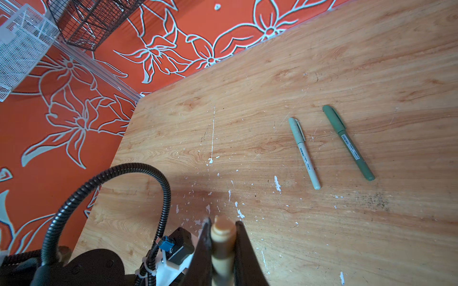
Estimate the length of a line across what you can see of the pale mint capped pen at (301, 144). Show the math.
Real size ≈ 13.5 cm
Edges: (292, 117), (318, 189)
Size in the image = √((318 − 292)² + (189 − 117)²) = 77 px
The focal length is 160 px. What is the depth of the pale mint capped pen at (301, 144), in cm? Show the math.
Depth = focal length × real size ÷ size in the image = 160 × 13.5 ÷ 77 = 28.1 cm
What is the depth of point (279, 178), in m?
0.302
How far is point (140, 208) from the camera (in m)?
0.481
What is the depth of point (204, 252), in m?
0.069
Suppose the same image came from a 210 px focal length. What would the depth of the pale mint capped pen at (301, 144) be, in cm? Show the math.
Depth = focal length × real size ÷ size in the image = 210 × 13.5 ÷ 77 = 36.8 cm
